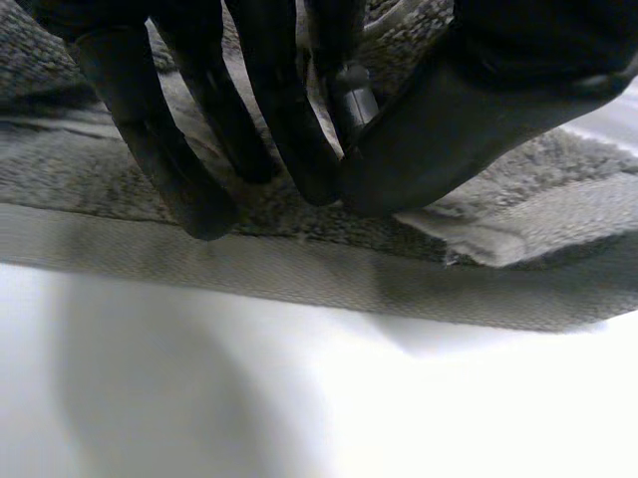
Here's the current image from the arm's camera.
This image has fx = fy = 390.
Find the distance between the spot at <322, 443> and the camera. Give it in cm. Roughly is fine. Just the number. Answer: 19
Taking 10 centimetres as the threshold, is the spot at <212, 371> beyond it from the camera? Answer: yes
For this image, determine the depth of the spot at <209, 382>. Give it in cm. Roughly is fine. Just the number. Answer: 20
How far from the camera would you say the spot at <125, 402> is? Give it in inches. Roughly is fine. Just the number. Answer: 8
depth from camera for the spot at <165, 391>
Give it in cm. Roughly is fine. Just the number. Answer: 20
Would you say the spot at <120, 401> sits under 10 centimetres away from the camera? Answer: no
